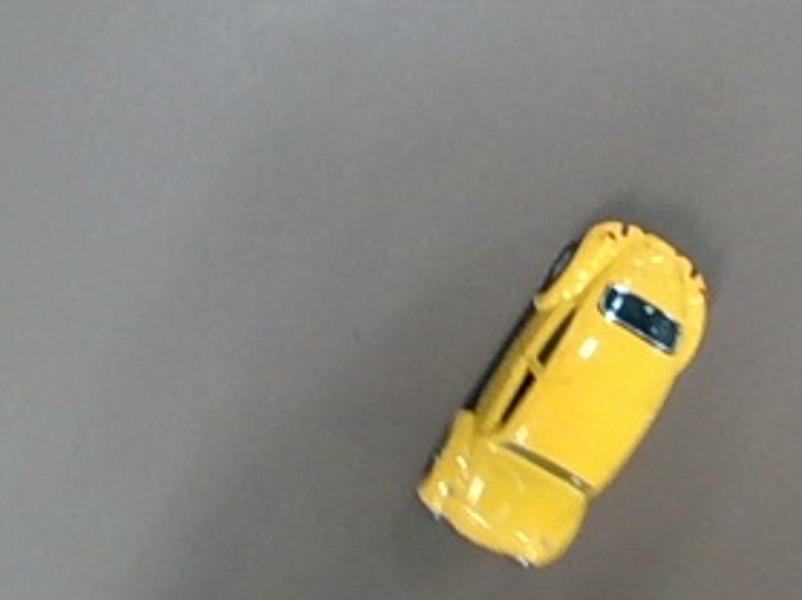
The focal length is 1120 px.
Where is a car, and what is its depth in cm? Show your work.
Position in the image: (572, 396)
Endpoints: (474, 540), (670, 245)
Size in pixels = √((670 − 474)² + (540 − 245)²) = 354 px
Real size ≈ 10.5 cm
Distance = focal length × real size ÷ size in pixels = 1120 × 10.5 ÷ 354 = 33.2 cm
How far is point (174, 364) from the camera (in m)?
0.335
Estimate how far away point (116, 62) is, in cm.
31.4
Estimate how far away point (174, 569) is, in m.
0.349
